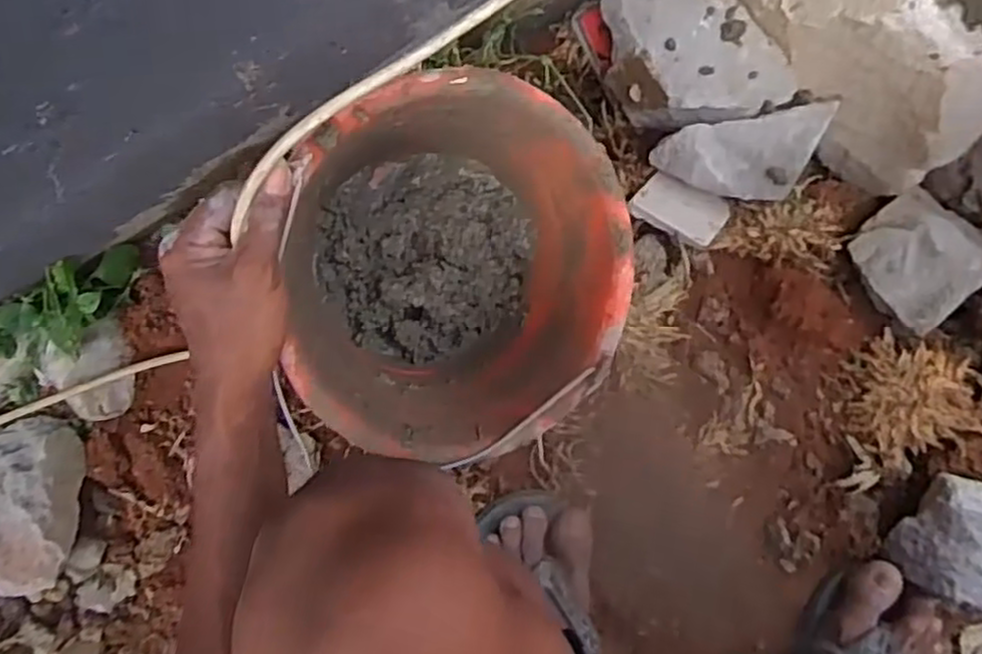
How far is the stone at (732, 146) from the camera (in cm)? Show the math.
Endpoints: (649, 160), (828, 127)
Real span ≈ 16.0 cm
Apparent span = √((828 - 649)² + (160 - 127)²) = 182 px
Focal length ≈ 760 px
Distance = focal length · real span / apparent span = 760 · 16.0 / 182 = 66.8 cm
